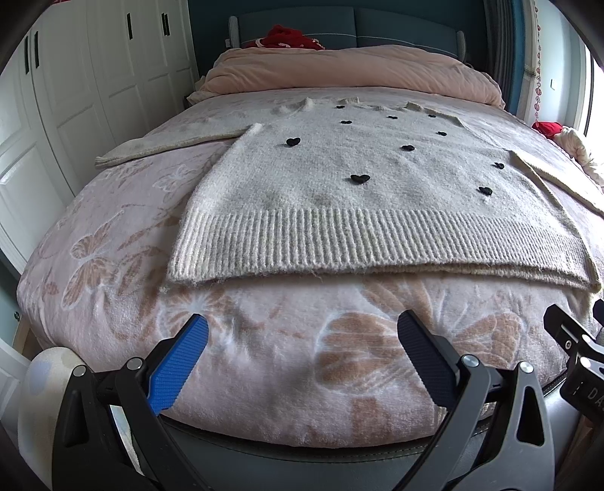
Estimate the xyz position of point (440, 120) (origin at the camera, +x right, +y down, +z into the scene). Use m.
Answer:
(0.320, -0.290, 0.400)

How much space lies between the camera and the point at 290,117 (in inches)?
15.30

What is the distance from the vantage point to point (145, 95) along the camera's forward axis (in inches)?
40.90

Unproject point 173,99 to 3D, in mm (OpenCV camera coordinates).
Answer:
(-973, -1133, 1310)

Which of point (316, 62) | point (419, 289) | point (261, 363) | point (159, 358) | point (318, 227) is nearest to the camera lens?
point (159, 358)

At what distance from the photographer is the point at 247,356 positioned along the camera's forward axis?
113 mm

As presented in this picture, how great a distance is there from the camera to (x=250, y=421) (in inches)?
3.44

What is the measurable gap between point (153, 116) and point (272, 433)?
176.2cm

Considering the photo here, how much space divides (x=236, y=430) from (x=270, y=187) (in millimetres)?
195

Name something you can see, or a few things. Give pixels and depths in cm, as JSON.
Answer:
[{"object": "pink butterfly-print blanket", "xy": [113, 246], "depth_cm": 18.0}, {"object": "rolled pink duvet", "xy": [347, 72], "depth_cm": 76.3}, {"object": "cream knitted sweater", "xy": [359, 196], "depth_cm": 19.4}]

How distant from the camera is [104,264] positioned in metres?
0.163

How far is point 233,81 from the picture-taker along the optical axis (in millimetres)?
786

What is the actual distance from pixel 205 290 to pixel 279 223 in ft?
0.241

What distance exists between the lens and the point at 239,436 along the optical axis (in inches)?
3.31

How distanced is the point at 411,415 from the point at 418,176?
224 millimetres

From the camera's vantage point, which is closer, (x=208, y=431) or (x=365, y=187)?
(x=208, y=431)

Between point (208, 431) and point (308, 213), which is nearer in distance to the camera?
point (208, 431)

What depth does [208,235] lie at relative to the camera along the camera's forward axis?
168 millimetres
